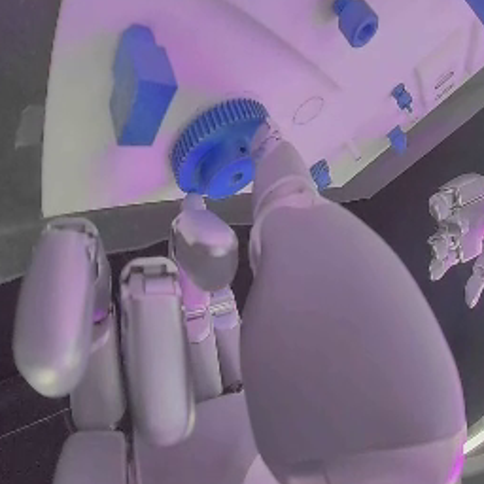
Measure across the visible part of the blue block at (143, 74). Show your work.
Actual span ≈ 3.0 cm
Opposite edges: (143, 27), (143, 144)
Span in the image = 144 − 27 = 117 px
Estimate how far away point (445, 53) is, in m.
0.166
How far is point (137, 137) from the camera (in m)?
0.071
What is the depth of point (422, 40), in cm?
14.3
